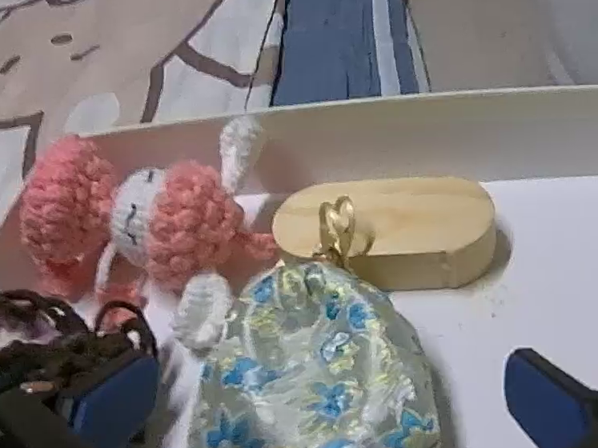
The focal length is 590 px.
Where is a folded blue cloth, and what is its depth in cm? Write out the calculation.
Location: (347, 14)
Edges: (282, 17), (408, 5)
Size in the image = √((408 - 282)² + (17 - 5)²) = 127 px
True size ≈ 8.9 cm
Depth = focal length × true size / size in the image = 590 × 8.9 / 127 = 41.3 cm
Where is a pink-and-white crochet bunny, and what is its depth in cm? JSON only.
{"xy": [155, 222], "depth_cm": 23.3}
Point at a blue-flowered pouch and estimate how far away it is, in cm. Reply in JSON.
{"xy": [315, 398], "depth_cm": 18.0}
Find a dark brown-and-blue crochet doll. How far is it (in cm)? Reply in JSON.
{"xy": [19, 342], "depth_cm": 19.2}
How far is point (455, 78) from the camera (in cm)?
35.8
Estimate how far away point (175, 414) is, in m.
0.22
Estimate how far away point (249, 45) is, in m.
0.38
